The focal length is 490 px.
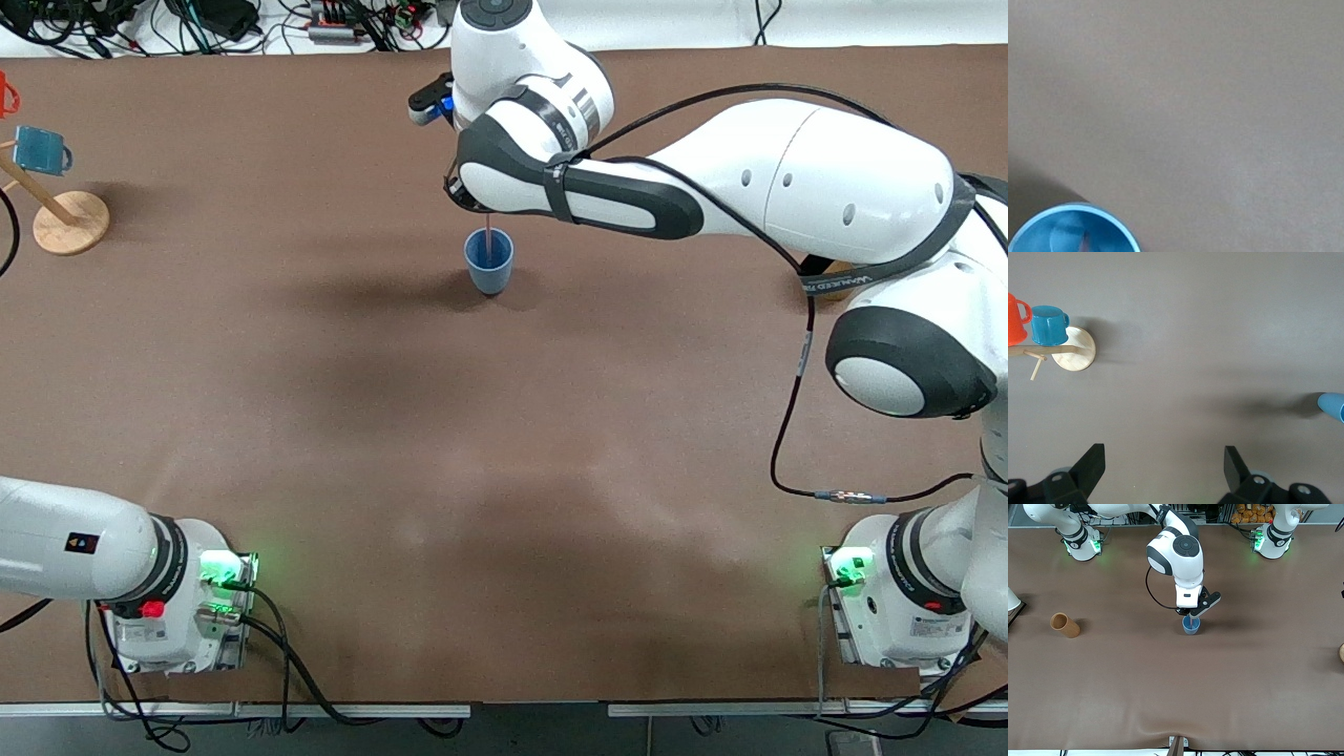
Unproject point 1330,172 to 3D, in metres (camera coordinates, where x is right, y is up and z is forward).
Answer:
(0.113, -0.036, 0.382)

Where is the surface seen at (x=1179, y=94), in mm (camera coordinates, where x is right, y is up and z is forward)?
(2, 23, 369)

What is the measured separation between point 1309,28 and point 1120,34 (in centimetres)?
14.0

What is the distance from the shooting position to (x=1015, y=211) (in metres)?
0.347

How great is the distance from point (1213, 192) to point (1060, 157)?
0.382 ft

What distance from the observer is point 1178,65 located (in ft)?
1.214

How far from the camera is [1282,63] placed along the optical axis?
0.381m

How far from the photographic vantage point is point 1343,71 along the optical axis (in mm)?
387

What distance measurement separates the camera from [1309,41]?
15.14 inches

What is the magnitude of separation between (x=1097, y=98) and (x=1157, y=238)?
0.113 m

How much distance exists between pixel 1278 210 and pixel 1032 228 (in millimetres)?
187

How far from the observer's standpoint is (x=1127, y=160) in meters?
0.361

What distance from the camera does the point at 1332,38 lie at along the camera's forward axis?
0.387 m

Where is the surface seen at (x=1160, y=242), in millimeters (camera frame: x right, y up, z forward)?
(-12, -87, 362)

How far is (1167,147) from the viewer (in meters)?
0.366

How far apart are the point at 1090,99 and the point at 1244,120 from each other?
114 millimetres

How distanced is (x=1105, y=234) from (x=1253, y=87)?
0.503 feet

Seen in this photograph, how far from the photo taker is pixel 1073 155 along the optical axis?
1.167ft
